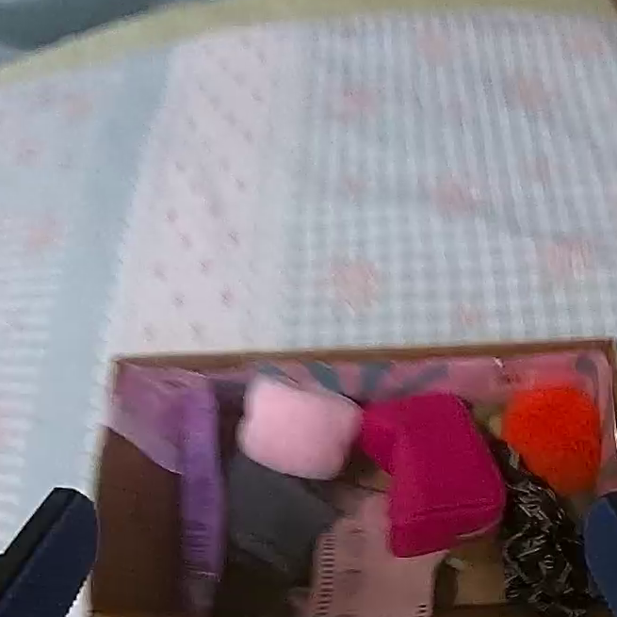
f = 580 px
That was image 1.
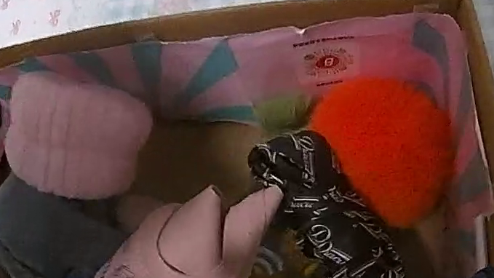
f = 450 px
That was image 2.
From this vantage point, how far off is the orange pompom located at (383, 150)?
around 0.184m
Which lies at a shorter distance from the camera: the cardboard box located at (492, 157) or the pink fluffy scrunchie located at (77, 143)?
the cardboard box
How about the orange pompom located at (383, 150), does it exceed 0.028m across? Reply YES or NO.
YES
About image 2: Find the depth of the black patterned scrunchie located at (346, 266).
around 0.165m
